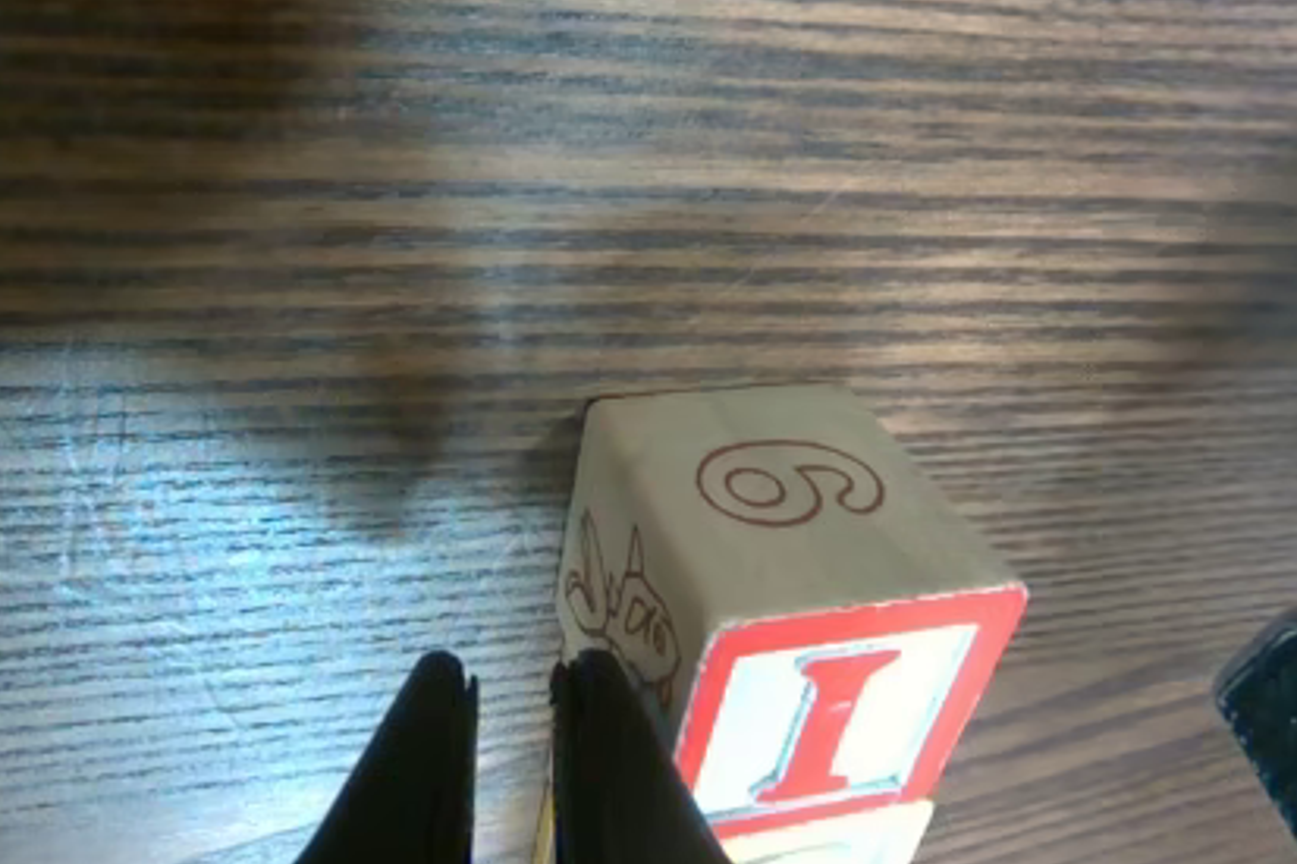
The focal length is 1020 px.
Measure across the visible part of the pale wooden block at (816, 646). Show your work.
True span ~ 4.8 cm
Opposite edges: (606, 401), (935, 785)
Apparent span = sqrt((935 - 606)**2 + (785 - 401)**2) = 506 px
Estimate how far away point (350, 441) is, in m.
0.098
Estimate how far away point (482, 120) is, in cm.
8.4
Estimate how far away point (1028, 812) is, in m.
0.172
